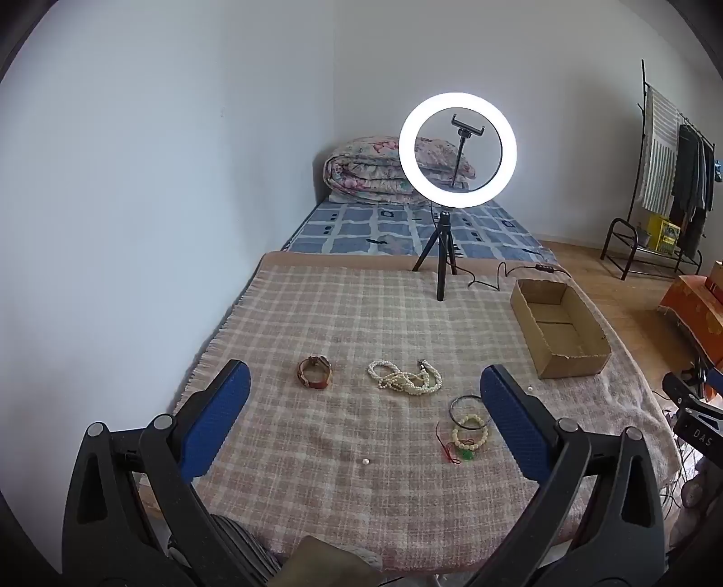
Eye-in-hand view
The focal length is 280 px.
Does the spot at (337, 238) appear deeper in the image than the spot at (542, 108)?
No.
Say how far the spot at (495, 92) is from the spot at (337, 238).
147.9 cm.
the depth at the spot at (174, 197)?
38.2 cm.
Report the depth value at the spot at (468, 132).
48.0 cm.
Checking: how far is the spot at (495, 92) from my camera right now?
133.8 cm.
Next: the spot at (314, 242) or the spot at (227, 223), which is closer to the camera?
The spot at (227, 223).
